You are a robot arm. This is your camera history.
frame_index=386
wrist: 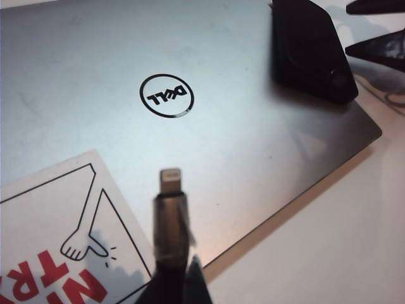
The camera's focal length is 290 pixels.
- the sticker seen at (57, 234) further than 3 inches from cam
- yes
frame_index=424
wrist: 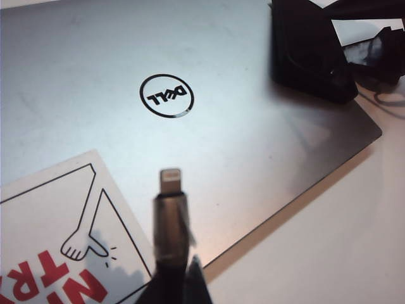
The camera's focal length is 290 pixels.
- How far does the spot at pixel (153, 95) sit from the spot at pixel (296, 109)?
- about 4.7 inches
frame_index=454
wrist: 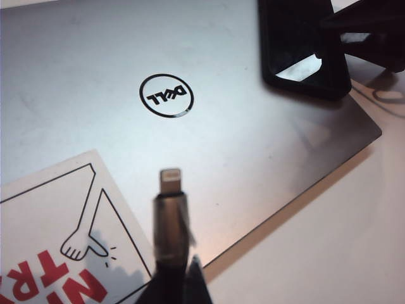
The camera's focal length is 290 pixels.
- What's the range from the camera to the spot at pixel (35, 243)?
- about 5.8 inches
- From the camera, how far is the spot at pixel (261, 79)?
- about 9.9 inches
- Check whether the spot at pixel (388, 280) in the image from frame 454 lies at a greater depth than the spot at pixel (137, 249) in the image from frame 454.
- yes
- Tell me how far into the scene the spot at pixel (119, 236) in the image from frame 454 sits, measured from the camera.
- about 6.3 inches
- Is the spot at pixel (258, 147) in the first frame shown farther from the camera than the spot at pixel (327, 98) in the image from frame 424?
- no
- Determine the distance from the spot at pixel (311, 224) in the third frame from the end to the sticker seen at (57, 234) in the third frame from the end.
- about 6.7 inches
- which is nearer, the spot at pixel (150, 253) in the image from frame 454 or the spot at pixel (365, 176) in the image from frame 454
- the spot at pixel (150, 253) in the image from frame 454
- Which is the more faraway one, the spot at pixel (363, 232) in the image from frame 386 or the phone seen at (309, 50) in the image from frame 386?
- the phone seen at (309, 50) in the image from frame 386
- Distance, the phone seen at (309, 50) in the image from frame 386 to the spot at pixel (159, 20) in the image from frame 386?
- about 5.5 inches
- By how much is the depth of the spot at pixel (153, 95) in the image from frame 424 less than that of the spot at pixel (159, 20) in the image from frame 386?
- 1.5 inches
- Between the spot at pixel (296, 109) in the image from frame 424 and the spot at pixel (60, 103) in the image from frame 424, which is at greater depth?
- the spot at pixel (296, 109) in the image from frame 424
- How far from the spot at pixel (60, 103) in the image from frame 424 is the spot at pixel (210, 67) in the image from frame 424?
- about 4.6 inches
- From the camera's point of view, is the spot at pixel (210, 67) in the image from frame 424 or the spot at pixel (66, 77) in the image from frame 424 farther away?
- the spot at pixel (210, 67) in the image from frame 424
